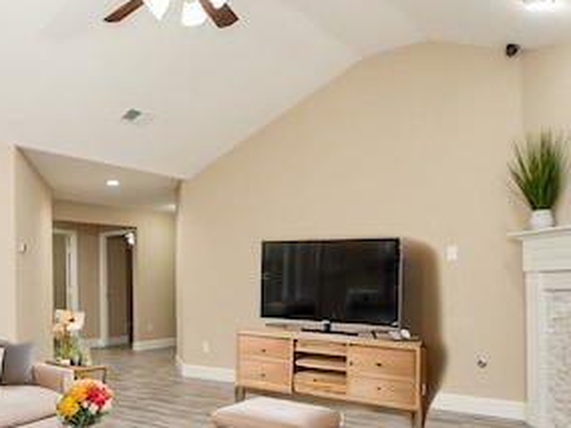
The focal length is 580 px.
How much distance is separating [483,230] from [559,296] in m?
0.88

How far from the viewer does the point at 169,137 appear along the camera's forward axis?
6.34 metres

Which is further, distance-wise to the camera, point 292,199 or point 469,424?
point 292,199

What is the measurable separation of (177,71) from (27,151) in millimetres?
1710

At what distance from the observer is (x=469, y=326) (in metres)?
5.85

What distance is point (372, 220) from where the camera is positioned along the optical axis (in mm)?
6331

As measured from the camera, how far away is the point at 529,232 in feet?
17.8

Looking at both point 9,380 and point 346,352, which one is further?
point 346,352

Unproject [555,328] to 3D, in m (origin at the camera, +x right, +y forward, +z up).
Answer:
(2.14, 5.31, -0.98)

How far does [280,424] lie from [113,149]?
146 inches

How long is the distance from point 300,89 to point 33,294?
366 centimetres

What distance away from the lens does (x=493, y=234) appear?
19.2 ft

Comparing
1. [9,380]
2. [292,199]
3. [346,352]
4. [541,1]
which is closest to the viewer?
[9,380]

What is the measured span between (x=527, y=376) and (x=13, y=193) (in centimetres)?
491

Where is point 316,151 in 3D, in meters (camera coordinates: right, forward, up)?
(0.28, 6.70, 0.66)

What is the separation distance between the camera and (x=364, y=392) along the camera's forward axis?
544cm

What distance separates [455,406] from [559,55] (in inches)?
124

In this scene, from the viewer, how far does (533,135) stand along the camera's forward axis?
5670mm

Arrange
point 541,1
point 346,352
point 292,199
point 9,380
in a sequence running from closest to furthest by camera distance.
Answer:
1. point 9,380
2. point 541,1
3. point 346,352
4. point 292,199

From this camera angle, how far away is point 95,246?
10.2 meters

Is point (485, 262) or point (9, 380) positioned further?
point (485, 262)

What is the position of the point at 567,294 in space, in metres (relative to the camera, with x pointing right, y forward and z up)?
(2.18, 5.24, -0.68)

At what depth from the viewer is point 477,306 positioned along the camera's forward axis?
583cm
